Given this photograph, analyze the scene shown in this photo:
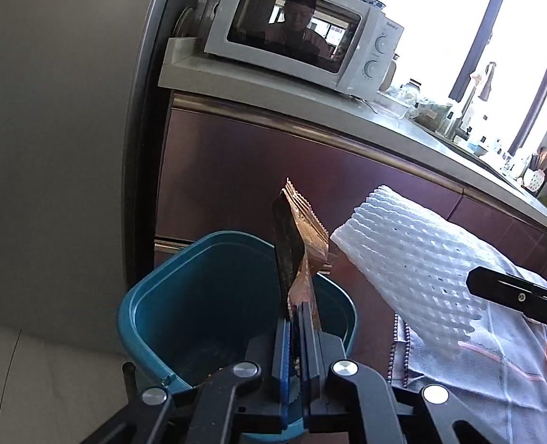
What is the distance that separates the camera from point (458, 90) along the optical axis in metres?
1.140

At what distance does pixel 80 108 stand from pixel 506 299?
1.734 ft

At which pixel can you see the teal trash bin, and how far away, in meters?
(193, 291), 0.327 meters

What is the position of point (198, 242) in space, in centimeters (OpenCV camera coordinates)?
(-8.0, 2.2, 30.6)

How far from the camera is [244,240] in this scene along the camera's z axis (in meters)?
0.336

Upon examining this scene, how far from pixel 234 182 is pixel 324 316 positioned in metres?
0.334

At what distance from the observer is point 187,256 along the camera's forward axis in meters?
0.294

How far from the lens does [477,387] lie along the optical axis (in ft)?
0.565

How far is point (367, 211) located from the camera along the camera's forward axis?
0.190 metres

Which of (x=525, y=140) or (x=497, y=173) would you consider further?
(x=525, y=140)

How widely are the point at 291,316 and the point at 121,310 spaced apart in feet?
0.555

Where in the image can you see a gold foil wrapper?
[300,249]

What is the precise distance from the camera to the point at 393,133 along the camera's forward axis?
0.533m

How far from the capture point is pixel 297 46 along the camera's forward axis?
1.941 ft

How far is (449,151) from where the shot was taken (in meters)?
0.701

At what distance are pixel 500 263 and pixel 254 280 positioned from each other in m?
0.408

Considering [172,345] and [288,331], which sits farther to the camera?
[172,345]

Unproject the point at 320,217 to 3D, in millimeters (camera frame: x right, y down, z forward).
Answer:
(102, -10, 637)

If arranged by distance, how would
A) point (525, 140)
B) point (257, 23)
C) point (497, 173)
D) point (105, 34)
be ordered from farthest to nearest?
point (525, 140)
point (497, 173)
point (257, 23)
point (105, 34)
